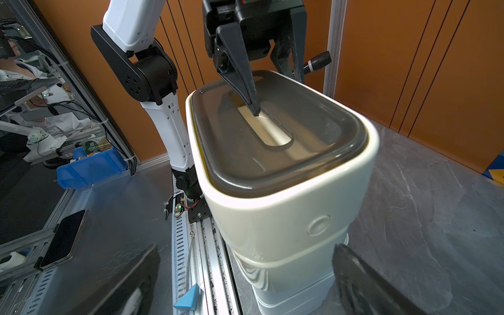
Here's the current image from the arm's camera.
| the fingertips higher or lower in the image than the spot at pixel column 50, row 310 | higher |
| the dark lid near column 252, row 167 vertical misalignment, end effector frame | 36 mm up |
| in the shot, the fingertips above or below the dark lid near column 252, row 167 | below |
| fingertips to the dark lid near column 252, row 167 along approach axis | 1 inch |
